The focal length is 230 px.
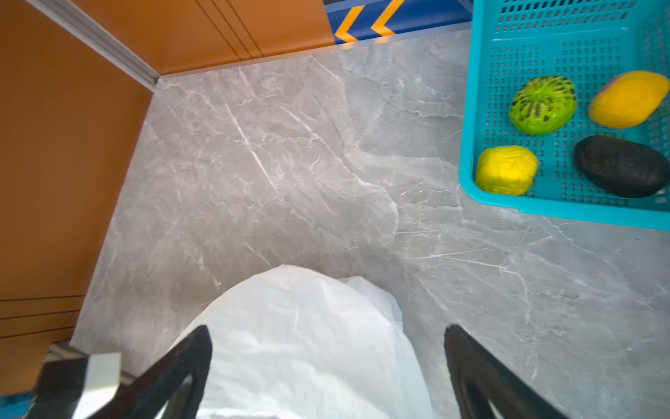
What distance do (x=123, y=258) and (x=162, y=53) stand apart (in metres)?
0.538

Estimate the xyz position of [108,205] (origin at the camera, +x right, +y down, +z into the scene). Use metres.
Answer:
(-0.609, 0.007, 0.650)

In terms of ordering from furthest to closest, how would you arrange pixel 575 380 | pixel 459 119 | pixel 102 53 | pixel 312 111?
pixel 102 53 > pixel 312 111 > pixel 459 119 > pixel 575 380

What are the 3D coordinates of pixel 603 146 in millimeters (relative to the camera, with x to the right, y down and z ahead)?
(345, -66, 293)

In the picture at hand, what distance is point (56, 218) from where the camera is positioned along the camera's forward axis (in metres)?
0.569

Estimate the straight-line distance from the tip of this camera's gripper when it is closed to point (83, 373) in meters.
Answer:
0.217

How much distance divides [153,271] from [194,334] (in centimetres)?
58.1

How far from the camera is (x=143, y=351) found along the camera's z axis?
49.1cm

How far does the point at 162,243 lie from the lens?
0.551 m

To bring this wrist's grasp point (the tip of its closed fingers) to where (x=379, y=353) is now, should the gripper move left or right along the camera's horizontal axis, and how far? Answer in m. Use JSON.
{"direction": "right", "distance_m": 0.048}

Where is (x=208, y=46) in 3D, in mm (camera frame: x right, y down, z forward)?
(-320, -391, 629)

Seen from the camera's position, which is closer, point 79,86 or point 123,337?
point 123,337

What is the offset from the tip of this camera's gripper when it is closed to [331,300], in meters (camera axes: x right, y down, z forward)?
(0.004, 0.045, 0.151)

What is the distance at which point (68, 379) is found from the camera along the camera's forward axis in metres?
0.172

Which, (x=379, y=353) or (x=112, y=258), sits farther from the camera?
(x=112, y=258)

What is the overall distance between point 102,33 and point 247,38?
0.402 meters

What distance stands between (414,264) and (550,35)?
42.0 centimetres

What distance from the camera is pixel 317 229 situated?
1.432ft

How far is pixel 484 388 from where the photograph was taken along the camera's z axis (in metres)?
0.072

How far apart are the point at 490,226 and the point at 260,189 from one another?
0.419m

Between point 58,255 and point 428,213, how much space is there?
2.801 ft

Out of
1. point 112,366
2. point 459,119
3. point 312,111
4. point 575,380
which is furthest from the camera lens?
point 312,111

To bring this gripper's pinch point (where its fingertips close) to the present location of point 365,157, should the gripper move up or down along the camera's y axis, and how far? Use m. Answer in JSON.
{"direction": "up", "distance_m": 0.131}

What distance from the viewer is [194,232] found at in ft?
1.733

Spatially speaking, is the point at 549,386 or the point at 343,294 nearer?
the point at 343,294

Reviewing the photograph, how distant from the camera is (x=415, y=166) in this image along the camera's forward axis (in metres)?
0.409

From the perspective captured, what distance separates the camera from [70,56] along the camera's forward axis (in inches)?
23.03
